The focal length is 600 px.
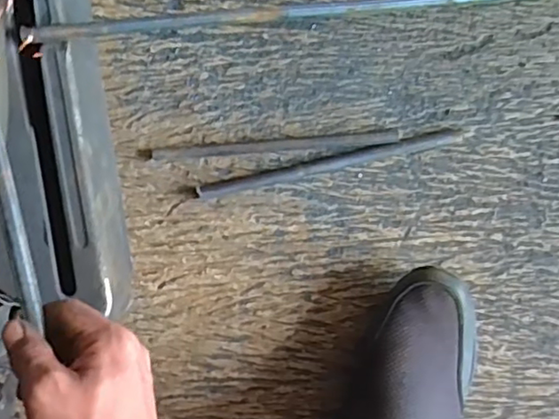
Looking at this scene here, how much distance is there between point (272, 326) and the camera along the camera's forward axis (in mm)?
547

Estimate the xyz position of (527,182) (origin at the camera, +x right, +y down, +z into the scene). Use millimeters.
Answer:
(232, -25, 558)

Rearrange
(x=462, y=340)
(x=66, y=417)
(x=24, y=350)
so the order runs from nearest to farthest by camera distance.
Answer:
1. (x=66, y=417)
2. (x=24, y=350)
3. (x=462, y=340)

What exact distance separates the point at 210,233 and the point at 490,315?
27.2cm

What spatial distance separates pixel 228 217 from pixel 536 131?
299 mm

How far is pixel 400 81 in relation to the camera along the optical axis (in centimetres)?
55.0

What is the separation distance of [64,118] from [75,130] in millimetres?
13

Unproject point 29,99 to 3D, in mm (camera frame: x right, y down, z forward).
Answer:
(-197, -87, 470)

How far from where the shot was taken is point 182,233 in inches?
21.31

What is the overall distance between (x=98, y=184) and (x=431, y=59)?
0.319 metres

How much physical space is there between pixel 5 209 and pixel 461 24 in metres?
0.425

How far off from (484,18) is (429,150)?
5.26 inches

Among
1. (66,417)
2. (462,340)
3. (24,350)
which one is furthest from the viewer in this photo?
(462,340)

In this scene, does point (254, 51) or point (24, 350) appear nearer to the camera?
point (24, 350)

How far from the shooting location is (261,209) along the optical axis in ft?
1.793

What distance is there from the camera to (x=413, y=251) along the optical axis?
0.554 m

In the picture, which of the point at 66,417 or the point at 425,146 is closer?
the point at 66,417

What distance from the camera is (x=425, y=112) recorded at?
1.809ft

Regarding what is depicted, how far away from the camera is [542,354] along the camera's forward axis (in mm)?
560

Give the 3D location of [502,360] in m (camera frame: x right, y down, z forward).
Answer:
(0.210, 0.142, 0.559)

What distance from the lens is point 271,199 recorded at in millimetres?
546

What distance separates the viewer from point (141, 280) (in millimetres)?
539

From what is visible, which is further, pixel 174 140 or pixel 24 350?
pixel 174 140
